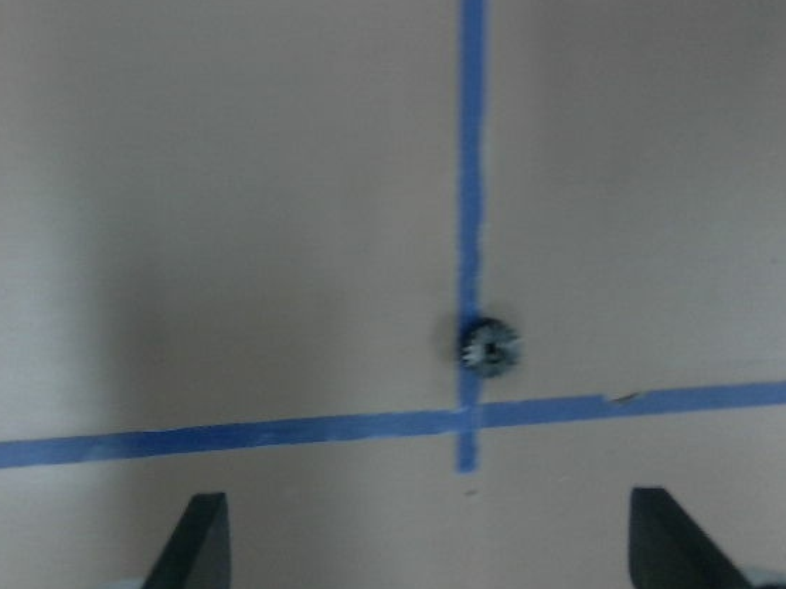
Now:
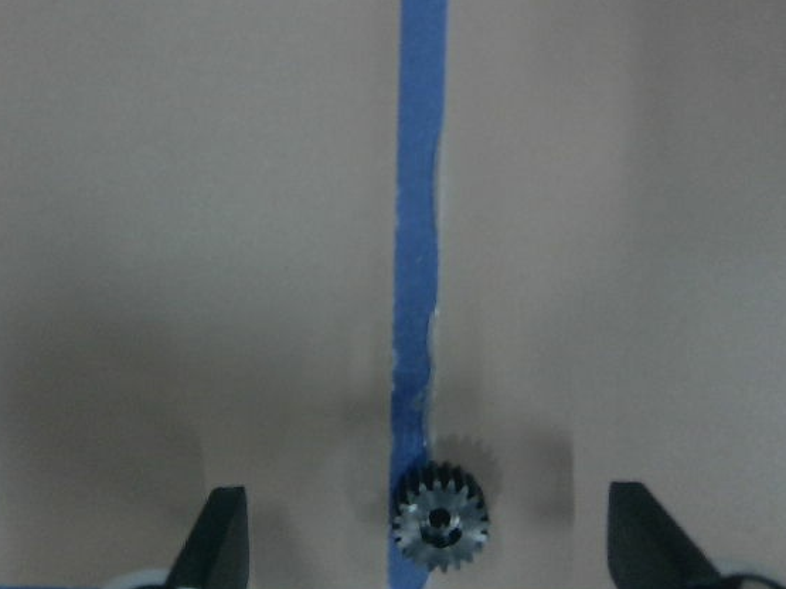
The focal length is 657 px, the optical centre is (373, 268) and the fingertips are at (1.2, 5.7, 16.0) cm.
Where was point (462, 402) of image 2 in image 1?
[500, 279]
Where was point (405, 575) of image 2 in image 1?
[468, 392]
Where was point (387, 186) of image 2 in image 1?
[450, 151]
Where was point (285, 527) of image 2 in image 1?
[391, 366]
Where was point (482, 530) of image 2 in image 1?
[515, 354]
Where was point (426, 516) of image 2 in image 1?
[483, 346]
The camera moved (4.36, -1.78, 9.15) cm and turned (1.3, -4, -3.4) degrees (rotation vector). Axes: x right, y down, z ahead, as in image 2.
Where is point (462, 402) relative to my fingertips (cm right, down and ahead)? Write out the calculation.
Same point in image 1: (500, 279)
Lens distortion: small
Without the rotation = (500, 279) rotated by (-1.3, 4, 3.4) degrees = (547, 303)
Parallax in y = 303 - 402 = -99 px
Pixels from centre = 303 - 268 = 35 px
Depth = (focal length * move down - pixels from centre * move ahead) / parallax = (657 * (-1.78) - 35 * 9.15) / (-99) = (-1169.46 - 320.25) / (-99) = -1489.71 / (-99) = 15.0 cm
Right of the camera = (x - centre x) * depth / focal length = (462 - 373) * 15.0 / 657 = 2.0 cm
Down from the camera = (y - centre y) * depth / focal length = (402 - 268) * 15.0 / 657 = 3.1 cm
From the fingertips = (right, down, depth) - fingertips = (2.0, 3.1, 15.0) - (1.2, 5.7, 16.0) = (0.8, -2.6, -1.0) cm
Between the fingers? no
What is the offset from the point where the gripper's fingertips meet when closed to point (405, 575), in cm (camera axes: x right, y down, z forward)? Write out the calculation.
Same point in image 1: (468, 392)
Lens distortion: small
Without the rotation = (468, 392) rotated by (-1.3, 4, 3.4) degrees = (508, 416)
Parallax in y = 416 - 575 = -159 px
Pixels from centre = 416 - 268 = 148 px
Depth = (focal length * move down - pixels from centre * move ahead) / parallax = (657 * (-1.78) - 148 * 9.15) / (-159) = (-1169.46 - 1354.2) / (-159) = -2523.66 / (-159) = 15.9 cm
Right of the camera = (x - centre x) * depth / focal length = (405 - 373) * 15.9 / 657 = 0.8 cm
Down from the camera = (y - centre y) * depth / focal length = (575 - 268) * 15.9 / 657 = 7.4 cm
From the fingertips = (right, down, depth) - fingertips = (0.8, 7.4, 15.9) - (1.2, 5.7, 16.0) = (-0.4, 1.7, -0.1) cm
Between the fingers? maybe
